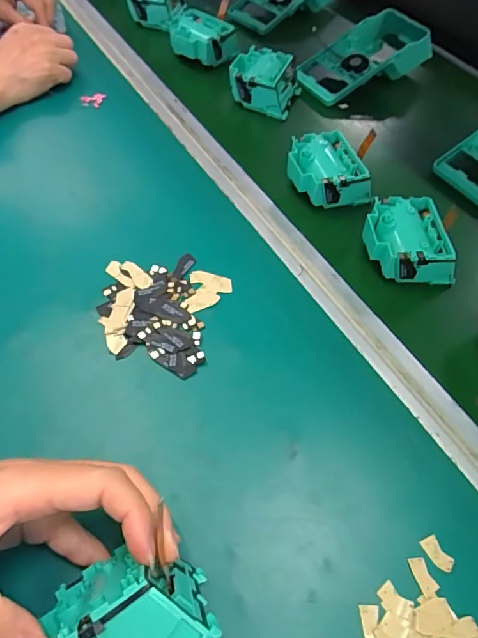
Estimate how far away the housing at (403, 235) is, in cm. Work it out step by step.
Edges: (362, 240), (450, 240)
True span ≈ 8.1 cm
Span in the image = 450 − 362 = 88 px
Focal length ≈ 430 px
Depth = focal length × true span ÷ span in the image = 430 × 8.1 ÷ 88 = 39.6 cm
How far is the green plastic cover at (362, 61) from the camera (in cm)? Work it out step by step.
Edges: (302, 87), (424, 26)
True span ≈ 18.2 cm
Span in the image = √((424 − 302)² + (87 − 26)²) = 136 px
Depth = focal length × true span ÷ span in the image = 430 × 18.2 ÷ 136 = 57.5 cm
